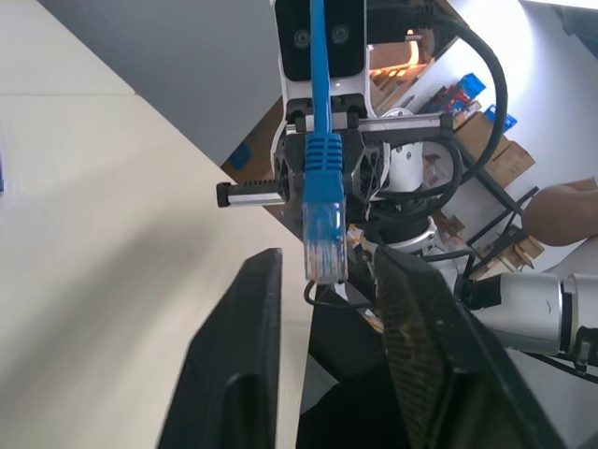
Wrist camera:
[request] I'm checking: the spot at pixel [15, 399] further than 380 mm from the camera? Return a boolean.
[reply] False
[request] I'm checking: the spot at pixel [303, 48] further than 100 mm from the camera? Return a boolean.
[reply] True
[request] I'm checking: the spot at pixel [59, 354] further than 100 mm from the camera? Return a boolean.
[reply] True
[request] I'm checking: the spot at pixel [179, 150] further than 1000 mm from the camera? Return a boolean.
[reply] False
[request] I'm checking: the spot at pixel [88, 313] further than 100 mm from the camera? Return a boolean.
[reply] True
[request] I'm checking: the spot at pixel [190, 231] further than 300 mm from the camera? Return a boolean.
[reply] True
